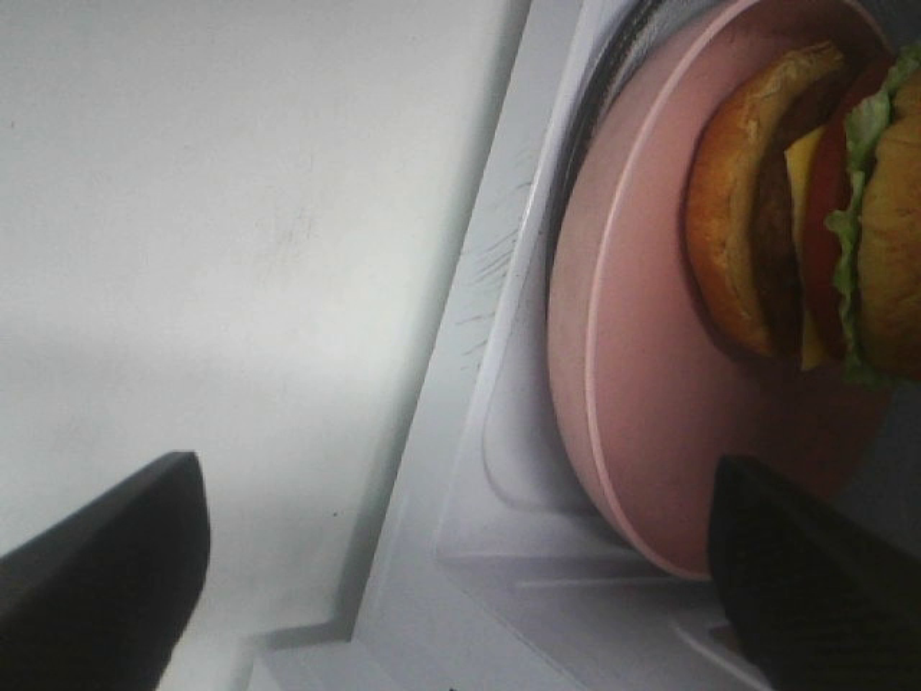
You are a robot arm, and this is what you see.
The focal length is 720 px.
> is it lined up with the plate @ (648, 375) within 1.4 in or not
nope
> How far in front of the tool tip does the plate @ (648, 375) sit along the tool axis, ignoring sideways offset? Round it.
5 in
